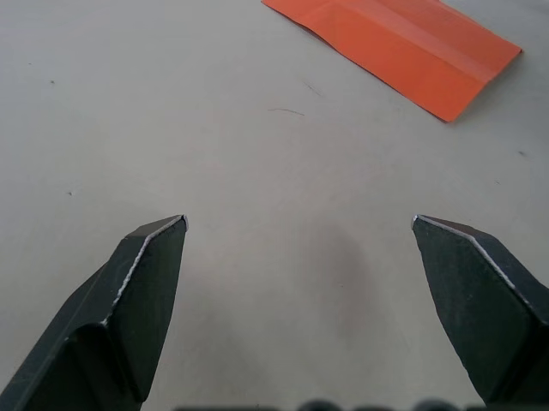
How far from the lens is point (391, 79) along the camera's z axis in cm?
21.0

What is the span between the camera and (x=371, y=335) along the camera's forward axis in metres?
0.123

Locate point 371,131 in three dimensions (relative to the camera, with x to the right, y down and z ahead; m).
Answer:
(0.053, -0.040, 0.186)

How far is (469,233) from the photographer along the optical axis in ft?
0.249

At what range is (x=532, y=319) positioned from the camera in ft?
0.192

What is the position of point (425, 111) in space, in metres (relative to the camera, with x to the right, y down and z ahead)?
(0.090, -0.056, 0.202)

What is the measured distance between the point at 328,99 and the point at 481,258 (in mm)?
146

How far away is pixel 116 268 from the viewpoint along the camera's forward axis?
6.6 cm

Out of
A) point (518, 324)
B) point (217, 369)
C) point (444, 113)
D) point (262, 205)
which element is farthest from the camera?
point (444, 113)

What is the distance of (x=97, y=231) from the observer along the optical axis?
132 mm

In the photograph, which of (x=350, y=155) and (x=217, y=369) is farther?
(x=350, y=155)

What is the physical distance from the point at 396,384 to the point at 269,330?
4.7 cm

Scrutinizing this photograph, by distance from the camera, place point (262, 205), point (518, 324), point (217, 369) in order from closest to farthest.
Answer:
point (518, 324)
point (217, 369)
point (262, 205)

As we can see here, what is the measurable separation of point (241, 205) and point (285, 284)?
39 millimetres

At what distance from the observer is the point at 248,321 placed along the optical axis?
0.119 meters

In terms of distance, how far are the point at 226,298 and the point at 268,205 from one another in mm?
45

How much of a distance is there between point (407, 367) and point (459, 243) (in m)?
0.064

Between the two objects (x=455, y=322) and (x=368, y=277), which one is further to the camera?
(x=368, y=277)

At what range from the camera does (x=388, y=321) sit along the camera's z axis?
0.126m

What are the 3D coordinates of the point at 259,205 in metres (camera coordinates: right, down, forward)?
(-0.007, 0.000, 0.148)

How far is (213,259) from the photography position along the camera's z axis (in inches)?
5.12

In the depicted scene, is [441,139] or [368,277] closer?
[368,277]
